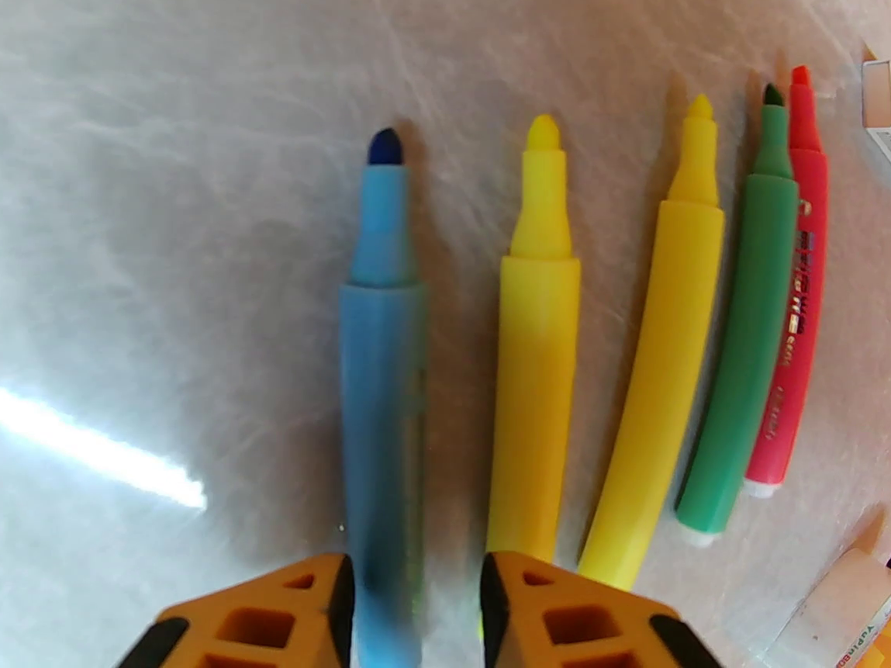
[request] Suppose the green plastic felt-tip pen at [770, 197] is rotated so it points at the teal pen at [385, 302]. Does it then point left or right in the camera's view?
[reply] Left.
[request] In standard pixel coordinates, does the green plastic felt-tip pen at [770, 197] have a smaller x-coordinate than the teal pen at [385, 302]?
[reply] No.
